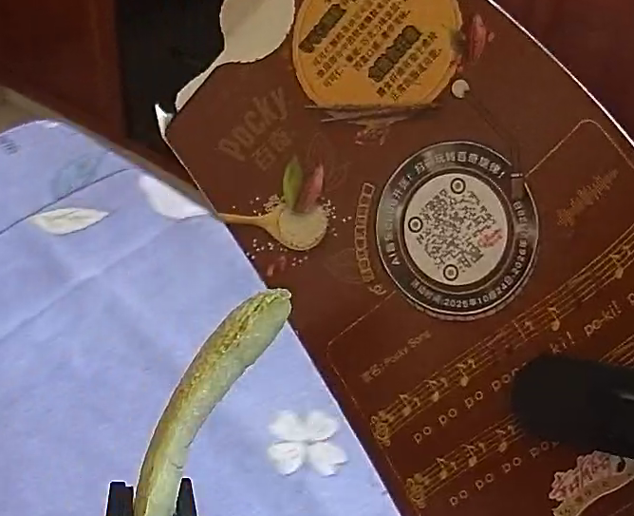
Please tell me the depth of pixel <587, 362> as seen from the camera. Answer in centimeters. 12.1 centimeters
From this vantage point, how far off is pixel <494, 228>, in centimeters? 13.5 centimeters
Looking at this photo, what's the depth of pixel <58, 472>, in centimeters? 23.5 centimeters
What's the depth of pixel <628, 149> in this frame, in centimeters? 11.8 centimeters
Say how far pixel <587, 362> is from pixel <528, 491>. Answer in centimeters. 3.3 centimeters
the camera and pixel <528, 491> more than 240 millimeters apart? no
